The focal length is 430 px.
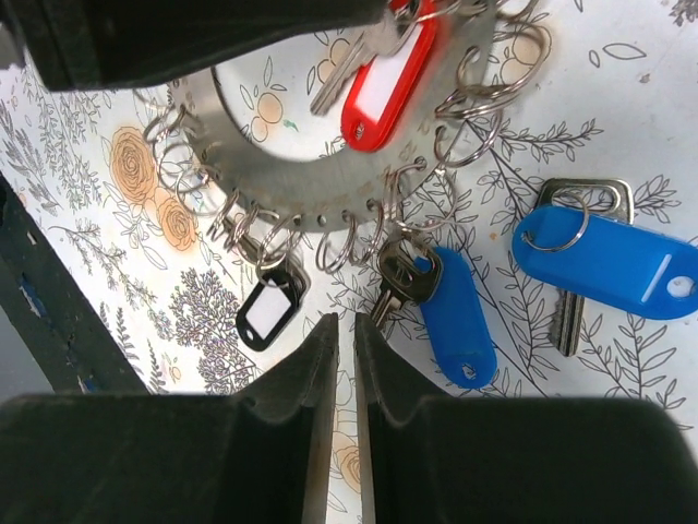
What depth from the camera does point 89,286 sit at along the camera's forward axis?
275 mm

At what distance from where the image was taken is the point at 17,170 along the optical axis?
289 mm

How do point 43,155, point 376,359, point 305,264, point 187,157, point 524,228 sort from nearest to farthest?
point 376,359 → point 524,228 → point 305,264 → point 187,157 → point 43,155

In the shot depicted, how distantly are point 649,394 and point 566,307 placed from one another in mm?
33

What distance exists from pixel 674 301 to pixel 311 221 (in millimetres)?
117

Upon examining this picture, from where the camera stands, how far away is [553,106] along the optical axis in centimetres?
11.5

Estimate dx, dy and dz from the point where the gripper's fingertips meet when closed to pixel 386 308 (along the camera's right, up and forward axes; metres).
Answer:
(0.015, 0.004, 0.006)

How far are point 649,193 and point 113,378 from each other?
1.040 ft

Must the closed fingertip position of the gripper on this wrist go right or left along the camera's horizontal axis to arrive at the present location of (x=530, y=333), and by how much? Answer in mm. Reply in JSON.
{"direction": "right", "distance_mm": 58}

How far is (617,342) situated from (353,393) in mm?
99

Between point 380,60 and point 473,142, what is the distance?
4.0cm

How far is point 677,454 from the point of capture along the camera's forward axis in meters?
0.031

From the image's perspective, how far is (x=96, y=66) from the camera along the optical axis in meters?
0.083

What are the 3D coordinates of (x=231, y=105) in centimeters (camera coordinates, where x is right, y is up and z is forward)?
(-4.8, 6.6, 17.5)

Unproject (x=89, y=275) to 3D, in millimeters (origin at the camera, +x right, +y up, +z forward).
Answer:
(-166, -6, 272)

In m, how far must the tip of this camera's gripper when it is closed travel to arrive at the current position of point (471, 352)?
0.043

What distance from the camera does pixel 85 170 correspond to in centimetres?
24.5

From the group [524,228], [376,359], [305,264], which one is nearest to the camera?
[376,359]

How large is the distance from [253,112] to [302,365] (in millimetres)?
112

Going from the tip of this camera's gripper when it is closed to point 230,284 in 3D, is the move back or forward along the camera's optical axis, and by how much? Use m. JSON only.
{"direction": "forward", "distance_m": 0.053}

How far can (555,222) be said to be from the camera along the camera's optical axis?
11.6 centimetres

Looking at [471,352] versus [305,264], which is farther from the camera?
[305,264]

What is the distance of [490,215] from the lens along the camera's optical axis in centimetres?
13.1

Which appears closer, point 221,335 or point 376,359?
point 376,359

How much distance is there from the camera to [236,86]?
0.563ft

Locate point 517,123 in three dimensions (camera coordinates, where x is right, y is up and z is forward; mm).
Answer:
(48, 41, 121)

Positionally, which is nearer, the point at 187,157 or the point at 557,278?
the point at 557,278
